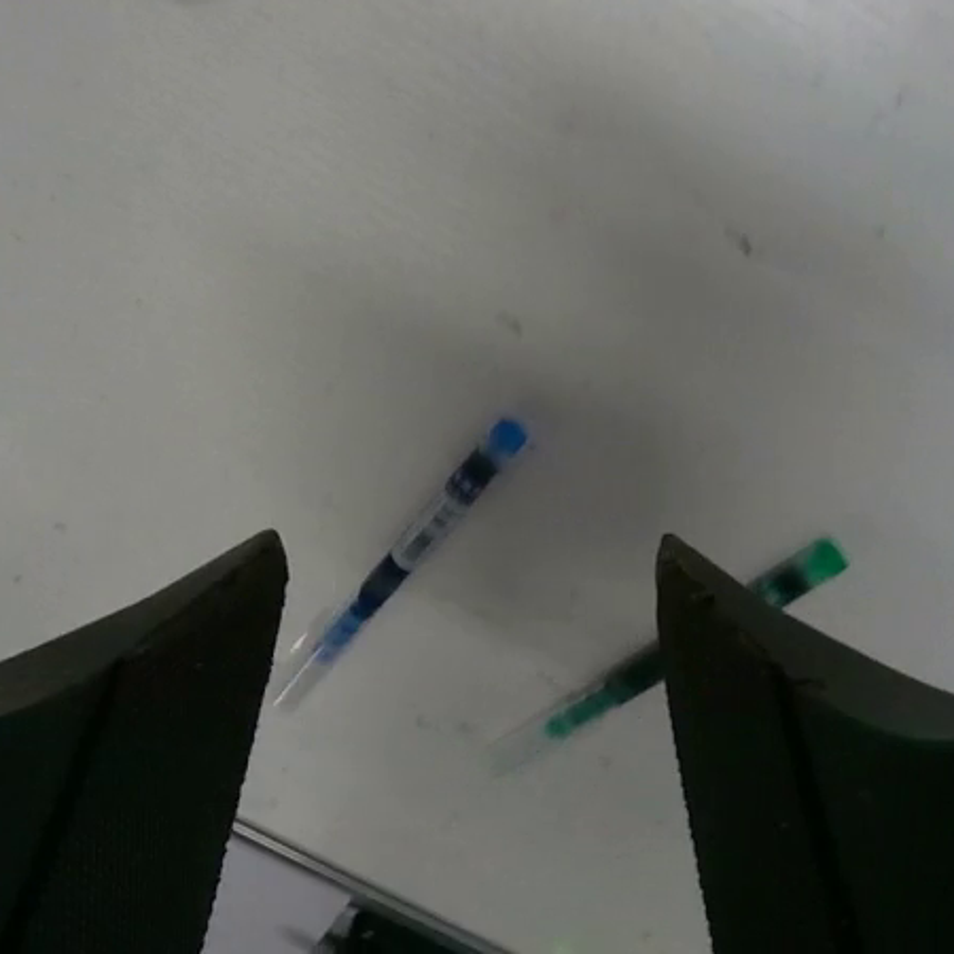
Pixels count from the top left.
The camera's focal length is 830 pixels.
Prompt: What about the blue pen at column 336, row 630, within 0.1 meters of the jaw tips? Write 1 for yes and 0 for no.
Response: 0

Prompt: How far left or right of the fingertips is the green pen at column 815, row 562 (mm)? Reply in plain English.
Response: The TCP must translate sideways to align with the green pen at column 815, row 562, by 94 millimeters to the right.

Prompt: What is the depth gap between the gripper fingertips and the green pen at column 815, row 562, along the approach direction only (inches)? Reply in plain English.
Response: Along the tool axis, the green pen at column 815, row 562 sits beyond the tool tip by 1.7 inches.

